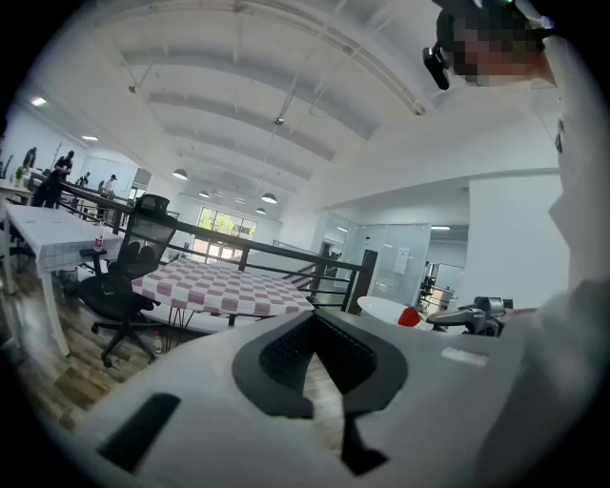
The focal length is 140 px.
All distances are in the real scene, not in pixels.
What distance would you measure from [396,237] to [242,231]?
649.8cm

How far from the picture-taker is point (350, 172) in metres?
3.012

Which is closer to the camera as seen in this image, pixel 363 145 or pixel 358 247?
pixel 363 145

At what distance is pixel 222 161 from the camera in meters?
4.894

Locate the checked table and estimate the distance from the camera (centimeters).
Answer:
(219, 286), 83.1 centimeters

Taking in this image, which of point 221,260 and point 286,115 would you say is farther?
point 286,115

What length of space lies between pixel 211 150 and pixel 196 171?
2.007m

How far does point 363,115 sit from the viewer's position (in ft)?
7.461

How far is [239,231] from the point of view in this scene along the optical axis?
665.8 centimetres

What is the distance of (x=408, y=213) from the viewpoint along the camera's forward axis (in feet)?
11.892

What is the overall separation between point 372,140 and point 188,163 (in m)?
7.022

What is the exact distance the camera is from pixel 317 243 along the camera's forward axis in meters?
4.621

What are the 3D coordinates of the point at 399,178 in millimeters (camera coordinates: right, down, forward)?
(1344, -958, 1842)

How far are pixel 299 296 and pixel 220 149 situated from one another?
568.3 centimetres

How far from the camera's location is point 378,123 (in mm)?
2328

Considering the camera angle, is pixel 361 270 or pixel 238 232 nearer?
pixel 361 270

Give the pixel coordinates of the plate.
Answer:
[386, 307]

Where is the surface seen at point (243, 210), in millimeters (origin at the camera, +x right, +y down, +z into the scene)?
(-3258, -1635, 6716)

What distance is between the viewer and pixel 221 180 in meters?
6.063
